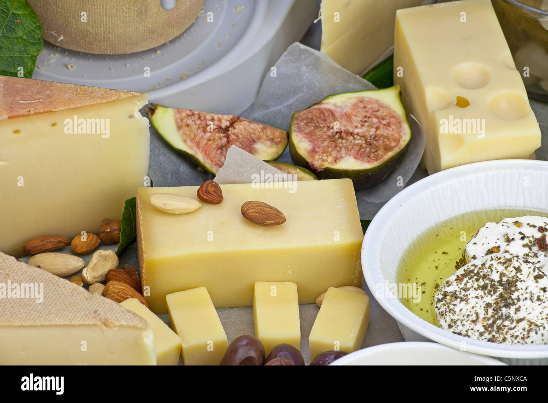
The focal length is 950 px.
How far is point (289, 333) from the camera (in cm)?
41.9
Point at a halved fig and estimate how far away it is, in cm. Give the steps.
Pixel: (215, 135)
Opposite edges: (151, 122), (284, 146)
Apparent size = √((284 − 151)² + (146 − 122)²) = 135 px
Physical size ≈ 7.2 cm
Distance = focal length × physical size ÷ apparent size = 950 × 7.2 ÷ 135 = 50.7 cm
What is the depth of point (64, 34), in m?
0.493
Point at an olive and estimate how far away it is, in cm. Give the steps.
Pixel: (244, 352)
Opposite edges: (222, 356), (264, 347)
Apparent size = √((264 − 222)² + (356 − 347)²) = 43 px
Physical size ≈ 1.8 cm
Distance = focal length × physical size ÷ apparent size = 950 × 1.8 ÷ 43 = 39.8 cm
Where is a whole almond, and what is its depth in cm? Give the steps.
Pixel: (57, 263)
Opposite edges: (28, 260), (83, 266)
Apparent size = √((83 − 28)² + (266 − 260)²) = 55 px
Physical size ≈ 2.6 cm
Distance = focal length × physical size ÷ apparent size = 950 × 2.6 ÷ 55 = 44.9 cm
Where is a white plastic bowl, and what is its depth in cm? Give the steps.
Pixel: (414, 356)
Opposite edges: (330, 364), (503, 364)
Apparent size = 503 − 330 = 173 px
Physical size ≈ 7.0 cm
Distance = focal length × physical size ÷ apparent size = 950 × 7.0 ÷ 173 = 38.4 cm
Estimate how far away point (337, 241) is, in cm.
43.0
